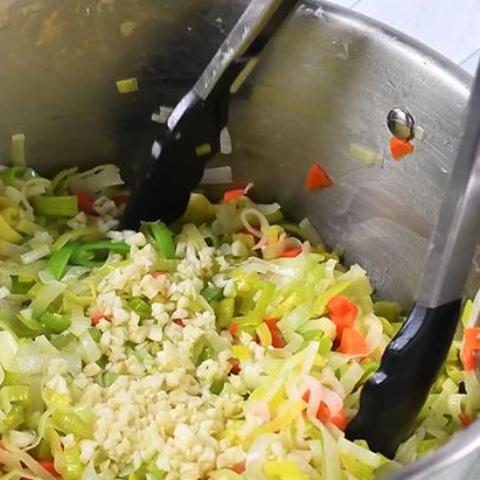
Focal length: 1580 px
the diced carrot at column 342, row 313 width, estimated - 1.1 centimeters
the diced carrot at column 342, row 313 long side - 1.6 centimeters
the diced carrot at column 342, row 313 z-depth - 60.2 centimeters
